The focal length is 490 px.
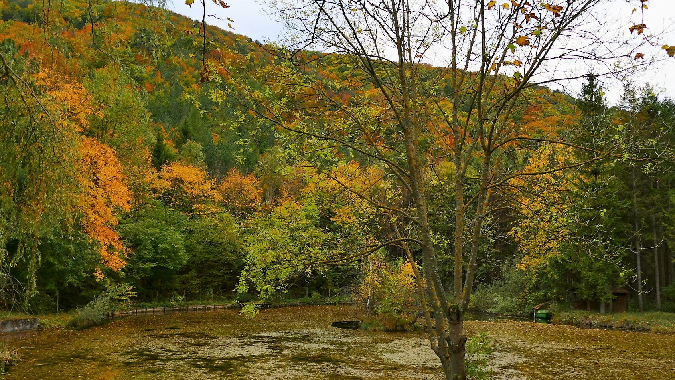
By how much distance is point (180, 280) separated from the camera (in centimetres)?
2872

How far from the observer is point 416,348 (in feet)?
47.9

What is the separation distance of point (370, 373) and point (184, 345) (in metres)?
6.42

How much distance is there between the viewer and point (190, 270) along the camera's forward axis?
29.5 meters

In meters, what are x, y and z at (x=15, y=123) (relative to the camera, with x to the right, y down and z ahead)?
(-3.23, -0.66, 4.89)

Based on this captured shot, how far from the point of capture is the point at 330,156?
6344 mm

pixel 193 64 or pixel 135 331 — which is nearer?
pixel 193 64

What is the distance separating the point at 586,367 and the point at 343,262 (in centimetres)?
864

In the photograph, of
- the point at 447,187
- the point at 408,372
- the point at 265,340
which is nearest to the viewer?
the point at 447,187

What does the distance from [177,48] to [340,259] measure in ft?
9.97

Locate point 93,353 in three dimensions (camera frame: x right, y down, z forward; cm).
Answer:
(-635, 426, 1270)

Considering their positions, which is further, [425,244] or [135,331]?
[135,331]

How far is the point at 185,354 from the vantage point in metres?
13.0

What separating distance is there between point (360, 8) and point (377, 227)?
118 inches

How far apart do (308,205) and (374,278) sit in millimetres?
10098

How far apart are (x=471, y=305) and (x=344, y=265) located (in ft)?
77.6

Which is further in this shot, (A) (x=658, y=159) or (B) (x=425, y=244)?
(B) (x=425, y=244)

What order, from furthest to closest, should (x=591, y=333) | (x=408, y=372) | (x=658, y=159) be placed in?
(x=591, y=333) → (x=408, y=372) → (x=658, y=159)

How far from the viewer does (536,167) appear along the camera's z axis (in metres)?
23.5

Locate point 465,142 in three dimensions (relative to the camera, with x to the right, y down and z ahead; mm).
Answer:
(1830, -674, 7002)

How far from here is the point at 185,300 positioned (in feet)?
92.2

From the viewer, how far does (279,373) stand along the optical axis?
10.9 metres

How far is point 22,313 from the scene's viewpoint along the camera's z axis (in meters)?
17.1
